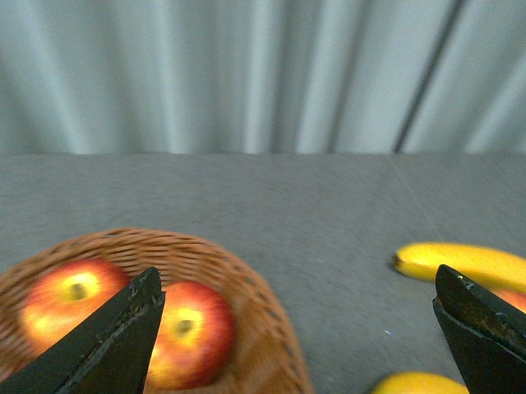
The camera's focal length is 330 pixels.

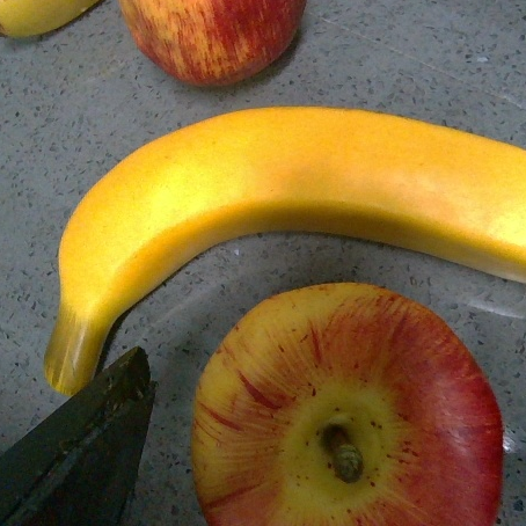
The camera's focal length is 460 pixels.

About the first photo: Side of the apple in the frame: left.
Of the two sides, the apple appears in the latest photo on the right.
